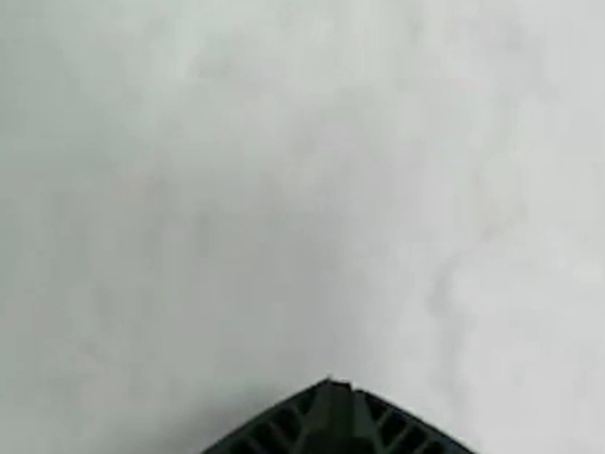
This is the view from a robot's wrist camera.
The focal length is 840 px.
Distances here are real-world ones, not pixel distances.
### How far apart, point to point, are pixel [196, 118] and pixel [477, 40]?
1.8 in

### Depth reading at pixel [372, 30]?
5.3 in

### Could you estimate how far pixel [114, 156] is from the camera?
5.4 in

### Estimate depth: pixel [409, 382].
5.2 in

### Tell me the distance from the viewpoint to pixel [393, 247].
5.2 in

